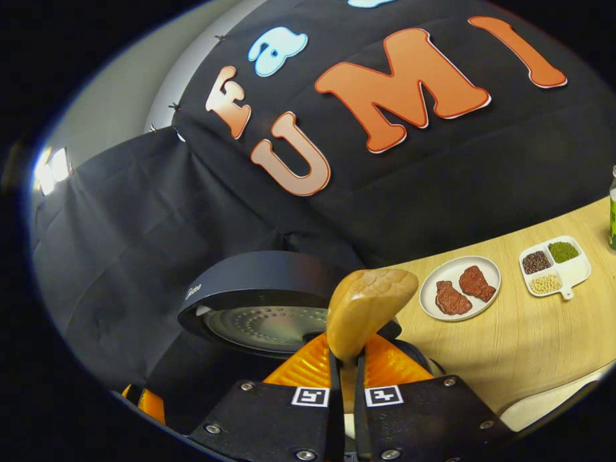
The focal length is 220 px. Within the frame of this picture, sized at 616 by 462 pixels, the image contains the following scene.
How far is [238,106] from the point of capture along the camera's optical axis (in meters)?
0.680

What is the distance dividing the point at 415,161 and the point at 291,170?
1.386 feet

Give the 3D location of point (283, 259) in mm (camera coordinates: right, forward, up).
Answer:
(-17, 150, -23)

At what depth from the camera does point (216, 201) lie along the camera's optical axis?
3.028ft

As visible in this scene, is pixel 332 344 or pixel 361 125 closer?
pixel 332 344

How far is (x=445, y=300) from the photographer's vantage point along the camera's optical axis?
1.333ft

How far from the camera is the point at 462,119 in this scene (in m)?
0.345

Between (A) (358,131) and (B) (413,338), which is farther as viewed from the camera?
(A) (358,131)

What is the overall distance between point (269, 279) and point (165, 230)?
0.850m

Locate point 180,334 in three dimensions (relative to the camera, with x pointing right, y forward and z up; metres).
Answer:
(-0.488, 0.610, -0.415)

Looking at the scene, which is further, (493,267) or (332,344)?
(493,267)

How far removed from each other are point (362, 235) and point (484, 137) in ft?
1.789

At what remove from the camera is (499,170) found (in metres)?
0.360

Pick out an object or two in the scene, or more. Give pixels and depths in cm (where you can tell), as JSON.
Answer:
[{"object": "cooker lid", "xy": [262, 302], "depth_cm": 13.5}, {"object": "spoon", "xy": [369, 308], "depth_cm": 8.2}, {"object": "wooden table", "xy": [517, 349]}]

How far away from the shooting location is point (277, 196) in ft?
2.981

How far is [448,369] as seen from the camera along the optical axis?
0.842 ft

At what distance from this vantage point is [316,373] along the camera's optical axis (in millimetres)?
81

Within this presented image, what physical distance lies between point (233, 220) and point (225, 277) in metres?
0.830
